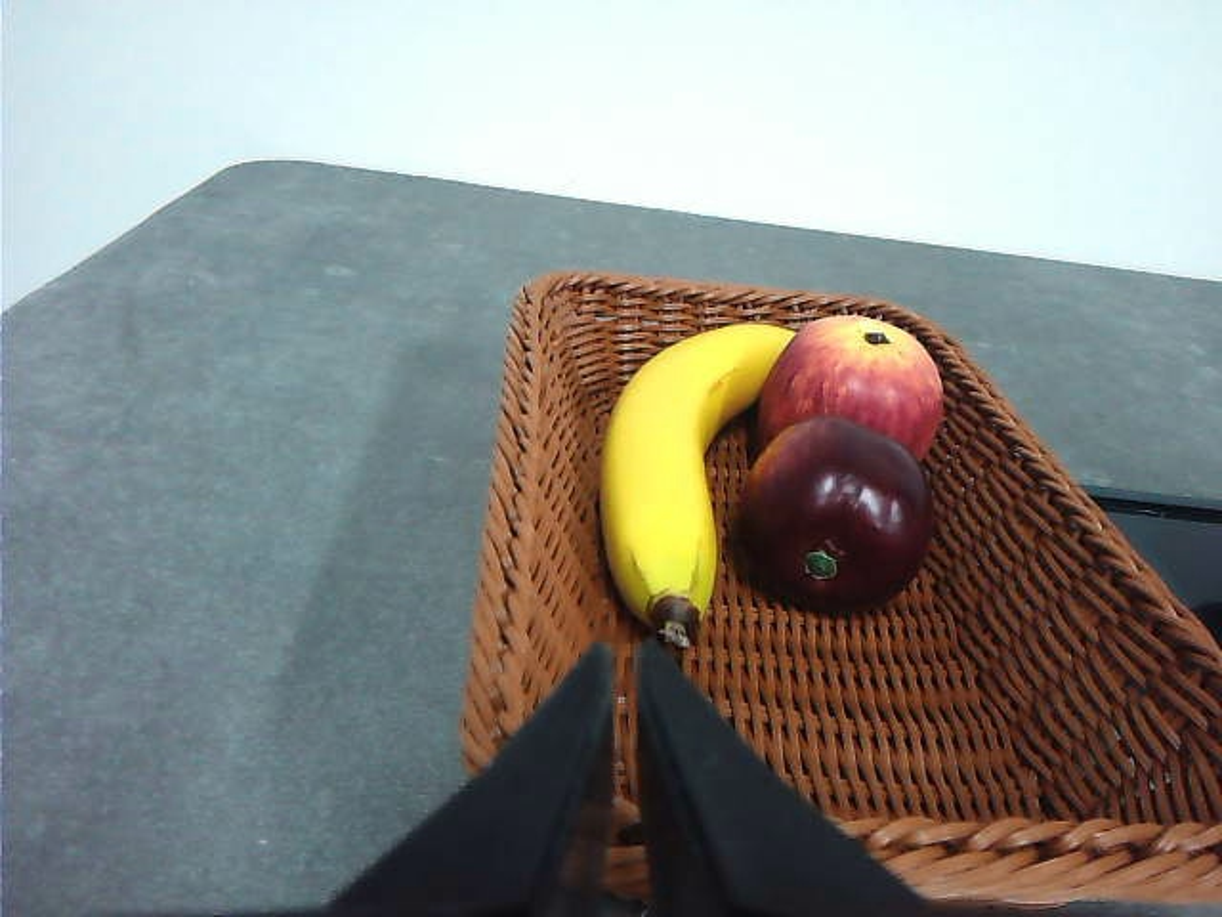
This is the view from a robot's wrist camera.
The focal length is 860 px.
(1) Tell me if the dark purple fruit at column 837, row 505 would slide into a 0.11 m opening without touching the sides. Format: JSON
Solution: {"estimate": true}
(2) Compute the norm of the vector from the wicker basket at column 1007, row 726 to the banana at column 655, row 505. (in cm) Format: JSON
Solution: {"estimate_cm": 12.7}
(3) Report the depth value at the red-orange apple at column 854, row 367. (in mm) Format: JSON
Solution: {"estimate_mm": 319}
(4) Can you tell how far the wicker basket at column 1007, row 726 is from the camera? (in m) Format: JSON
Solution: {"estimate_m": 0.267}
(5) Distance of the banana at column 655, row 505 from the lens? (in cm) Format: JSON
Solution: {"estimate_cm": 27.5}
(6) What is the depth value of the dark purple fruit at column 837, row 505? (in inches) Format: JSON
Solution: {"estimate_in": 10.8}
